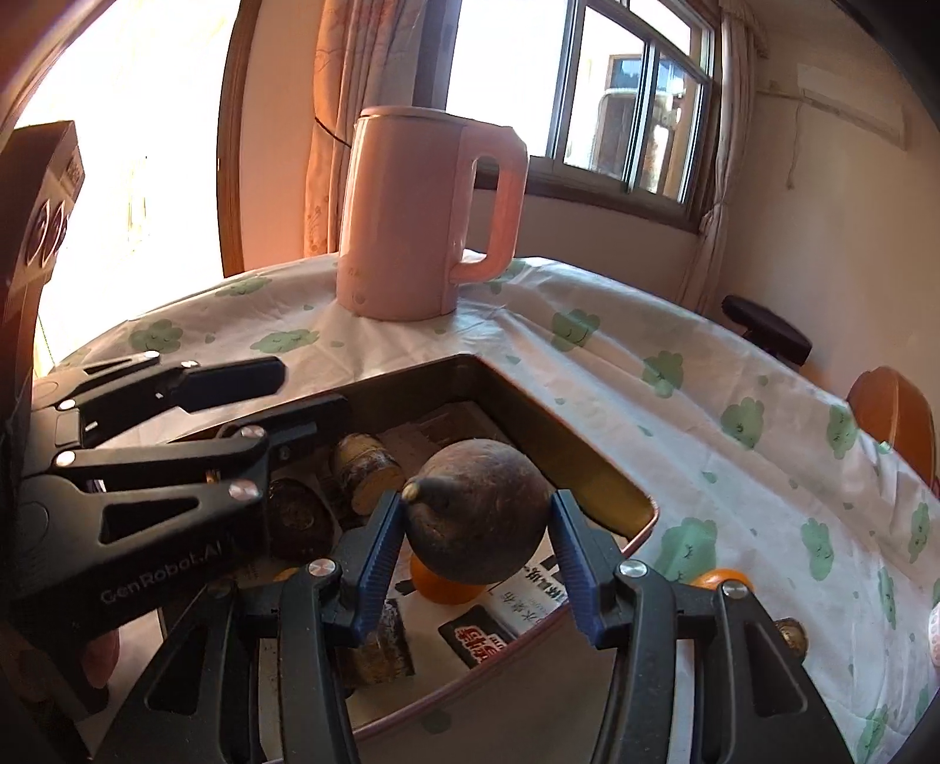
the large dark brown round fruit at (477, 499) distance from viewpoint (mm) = 95
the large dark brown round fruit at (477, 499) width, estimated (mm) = 44
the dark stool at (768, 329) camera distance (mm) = 1326
